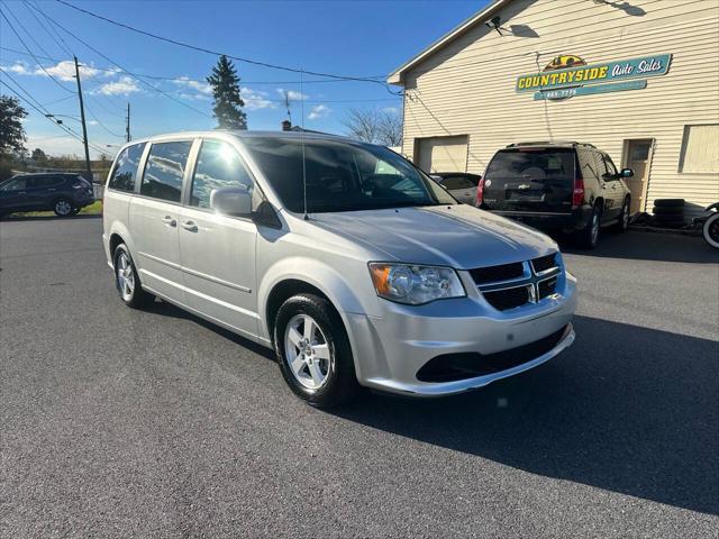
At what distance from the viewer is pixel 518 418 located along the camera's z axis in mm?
3016

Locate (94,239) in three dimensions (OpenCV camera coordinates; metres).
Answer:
(-6.35, -0.71, 11.67)

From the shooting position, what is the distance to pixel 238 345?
4242 millimetres

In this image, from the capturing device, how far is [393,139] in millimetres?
43219

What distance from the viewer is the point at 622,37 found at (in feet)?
42.2

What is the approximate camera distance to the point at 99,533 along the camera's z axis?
6.81 feet

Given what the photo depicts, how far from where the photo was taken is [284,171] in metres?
3.51

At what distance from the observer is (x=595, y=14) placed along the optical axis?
13.2m

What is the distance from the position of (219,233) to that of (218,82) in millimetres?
67350

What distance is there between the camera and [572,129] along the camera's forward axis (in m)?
14.0

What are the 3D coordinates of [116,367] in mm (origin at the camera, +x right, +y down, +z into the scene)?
(-1904, 769, 3807)

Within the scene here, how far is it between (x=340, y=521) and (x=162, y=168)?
359 centimetres

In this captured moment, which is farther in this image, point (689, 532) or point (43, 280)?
point (43, 280)

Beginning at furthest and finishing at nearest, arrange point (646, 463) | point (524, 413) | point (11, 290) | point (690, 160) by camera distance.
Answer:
1. point (690, 160)
2. point (11, 290)
3. point (524, 413)
4. point (646, 463)

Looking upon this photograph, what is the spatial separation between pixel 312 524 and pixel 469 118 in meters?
16.1

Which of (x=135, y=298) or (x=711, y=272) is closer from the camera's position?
(x=135, y=298)

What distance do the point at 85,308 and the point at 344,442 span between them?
4081 mm

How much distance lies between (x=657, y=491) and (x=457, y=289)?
1363mm

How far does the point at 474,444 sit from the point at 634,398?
1.32m

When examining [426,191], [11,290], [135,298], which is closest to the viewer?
[426,191]

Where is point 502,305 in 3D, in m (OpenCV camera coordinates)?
(0.82, 0.21, 2.77)

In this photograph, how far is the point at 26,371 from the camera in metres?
3.75

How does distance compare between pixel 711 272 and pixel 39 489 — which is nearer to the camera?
pixel 39 489
